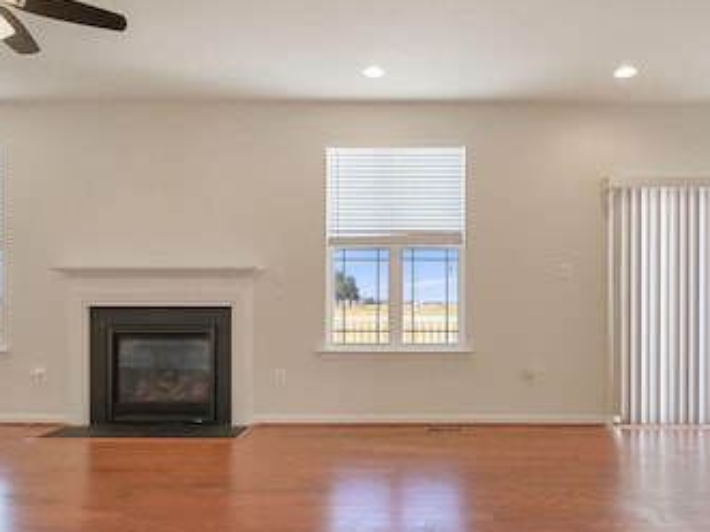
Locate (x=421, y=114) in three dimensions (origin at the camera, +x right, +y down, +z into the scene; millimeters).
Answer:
(604, -1308, 5176)

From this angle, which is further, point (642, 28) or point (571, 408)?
point (571, 408)

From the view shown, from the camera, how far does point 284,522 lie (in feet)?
8.74

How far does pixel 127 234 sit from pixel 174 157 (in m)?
0.80

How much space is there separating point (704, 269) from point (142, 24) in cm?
470

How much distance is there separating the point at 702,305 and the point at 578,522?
308 cm

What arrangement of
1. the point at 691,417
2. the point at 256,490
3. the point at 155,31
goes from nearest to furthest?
the point at 256,490, the point at 155,31, the point at 691,417

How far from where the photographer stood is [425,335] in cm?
512

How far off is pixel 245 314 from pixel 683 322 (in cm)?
379

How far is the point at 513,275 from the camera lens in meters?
5.01

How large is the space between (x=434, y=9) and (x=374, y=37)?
20.6 inches

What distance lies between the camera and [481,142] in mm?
5130

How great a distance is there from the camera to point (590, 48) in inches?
158

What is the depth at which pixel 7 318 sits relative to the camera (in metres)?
5.25

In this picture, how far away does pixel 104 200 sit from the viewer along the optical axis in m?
5.30

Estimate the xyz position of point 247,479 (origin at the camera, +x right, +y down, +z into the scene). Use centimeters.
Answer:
(-63, 128, 340)

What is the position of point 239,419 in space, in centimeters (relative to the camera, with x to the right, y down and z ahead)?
(-99, 135, 501)

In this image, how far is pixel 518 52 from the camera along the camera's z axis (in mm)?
4110

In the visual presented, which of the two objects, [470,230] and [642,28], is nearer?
[642,28]

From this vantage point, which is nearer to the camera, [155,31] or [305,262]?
[155,31]

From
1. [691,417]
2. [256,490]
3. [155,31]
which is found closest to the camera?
[256,490]

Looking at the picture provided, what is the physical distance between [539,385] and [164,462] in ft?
10.2

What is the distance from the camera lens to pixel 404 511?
278 centimetres
